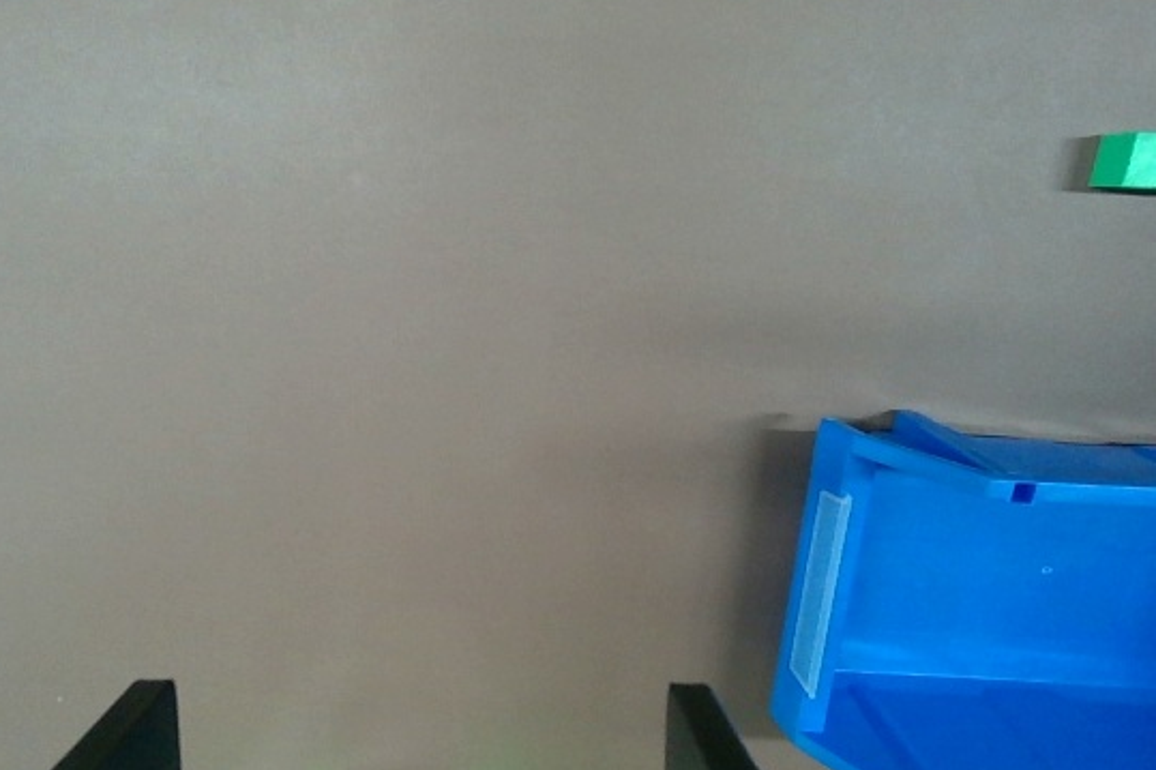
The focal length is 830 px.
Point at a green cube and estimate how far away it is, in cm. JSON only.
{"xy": [1124, 161], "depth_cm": 52.4}
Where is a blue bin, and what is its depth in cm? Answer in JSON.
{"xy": [968, 670], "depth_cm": 64.8}
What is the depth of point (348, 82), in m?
0.55
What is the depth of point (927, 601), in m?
0.63
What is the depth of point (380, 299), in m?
0.59
